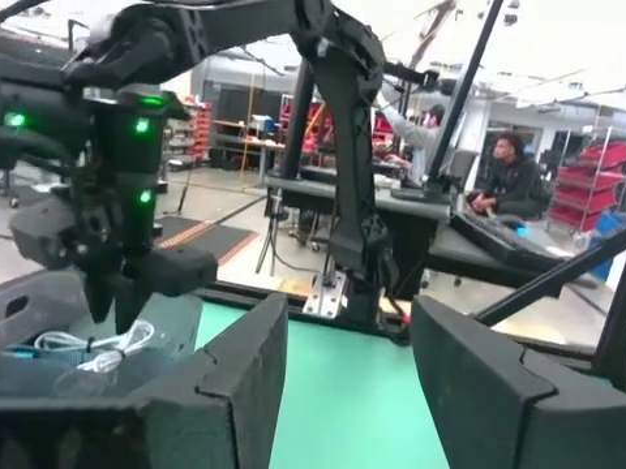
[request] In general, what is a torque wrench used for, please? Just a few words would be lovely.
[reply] Tightening bolts to a set torque
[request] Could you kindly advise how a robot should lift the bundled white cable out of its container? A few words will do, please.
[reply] Grip the bundle gently and lift slowly
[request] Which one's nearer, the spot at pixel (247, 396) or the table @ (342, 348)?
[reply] The spot at pixel (247, 396).
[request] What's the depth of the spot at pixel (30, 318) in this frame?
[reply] Roughly 48.2 centimetres.
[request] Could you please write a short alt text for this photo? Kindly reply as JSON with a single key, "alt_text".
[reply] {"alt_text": "A wrist camera view of dark gripper fingers over a green work surface, with a robot arm and a busy workshop beyond"}
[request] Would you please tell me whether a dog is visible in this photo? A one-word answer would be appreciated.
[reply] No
